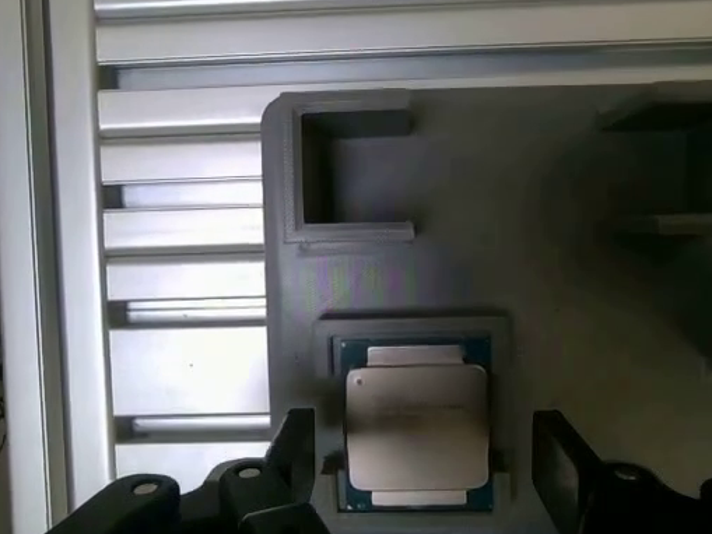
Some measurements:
Prompt: Which is the closer of the two, pixel (642,217) or the cpu @ (414,431)?
Response: Between pixel (642,217) and the cpu @ (414,431), the one closer to the camera is pixel (642,217).

Prompt: For the log: distance between pixel (642,217) and the table @ (189,49)?
Response: Going straight from pixel (642,217) to the table @ (189,49) covers 148mm.

Prompt: Pixel (161,523) and the grey fixture @ (551,287): distance?
Response: The direct distance between pixel (161,523) and the grey fixture @ (551,287) works out to 126mm.

Prompt: How far is pixel (192,69) to the cpu @ (414,431)?
Response: Measured point to point, pixel (192,69) and the cpu @ (414,431) are 137mm apart.

Prompt: Is pixel (652,168) at less than 400mm from the camera?
Response: yes

Prompt: Please report the distance between the lens and the grey fixture @ (551,287).
Response: The camera's distance to the grey fixture @ (551,287) comes out to 170mm.

